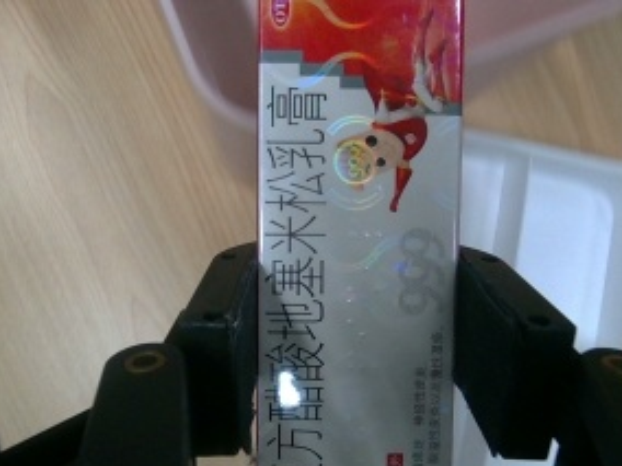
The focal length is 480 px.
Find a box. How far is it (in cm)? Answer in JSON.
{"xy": [360, 71], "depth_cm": 8.1}
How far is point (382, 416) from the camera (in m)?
0.09
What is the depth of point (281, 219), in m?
0.08
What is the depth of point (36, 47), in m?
0.24
